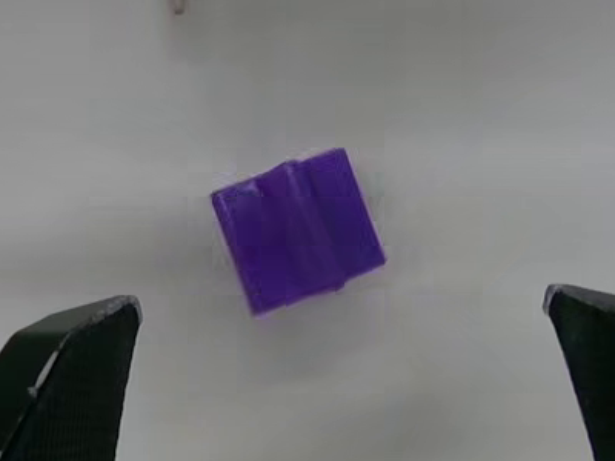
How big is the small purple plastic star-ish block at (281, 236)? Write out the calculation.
True size ≈ 3.1 cm
Edge pixels: (232, 254), (364, 207)
Size in pixels = √((364 − 232)² + (254 − 207)²) = 140 px
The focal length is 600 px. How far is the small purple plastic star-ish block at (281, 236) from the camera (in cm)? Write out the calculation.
Depth = focal length × true size ÷ size in pixels = 600 × 3.1 ÷ 140 = 13.3 cm
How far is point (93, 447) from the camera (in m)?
0.080
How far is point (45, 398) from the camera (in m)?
0.066
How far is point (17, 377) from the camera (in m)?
0.067
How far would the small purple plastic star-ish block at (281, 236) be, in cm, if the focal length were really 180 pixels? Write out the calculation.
Depth = focal length × true size ÷ size in pixels = 180 × 3.1 ÷ 140 = 4.0 cm
